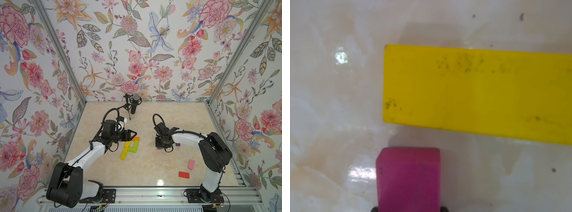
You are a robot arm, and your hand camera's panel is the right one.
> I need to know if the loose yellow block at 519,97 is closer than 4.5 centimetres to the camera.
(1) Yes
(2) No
(2)
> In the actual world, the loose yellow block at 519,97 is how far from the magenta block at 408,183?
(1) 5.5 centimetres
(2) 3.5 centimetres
(1)
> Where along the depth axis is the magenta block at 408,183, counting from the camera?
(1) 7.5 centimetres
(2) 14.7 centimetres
(1)
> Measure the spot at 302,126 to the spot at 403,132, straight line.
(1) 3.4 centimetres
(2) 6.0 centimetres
(2)
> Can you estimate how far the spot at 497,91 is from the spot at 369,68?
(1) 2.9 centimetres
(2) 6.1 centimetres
(2)
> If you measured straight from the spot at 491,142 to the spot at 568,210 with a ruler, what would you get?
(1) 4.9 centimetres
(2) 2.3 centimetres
(1)
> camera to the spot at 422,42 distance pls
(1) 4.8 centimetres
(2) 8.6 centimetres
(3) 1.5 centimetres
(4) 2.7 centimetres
(2)
